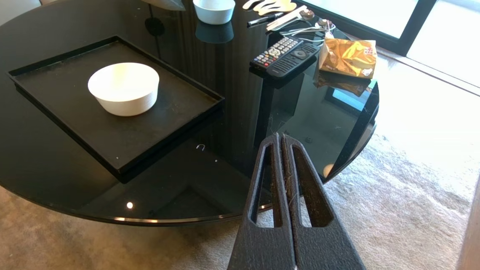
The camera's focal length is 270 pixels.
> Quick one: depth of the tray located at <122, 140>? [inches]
18.6
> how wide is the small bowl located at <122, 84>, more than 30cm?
no
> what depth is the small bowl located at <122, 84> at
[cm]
55.3
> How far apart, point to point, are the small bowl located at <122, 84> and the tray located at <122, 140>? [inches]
5.9
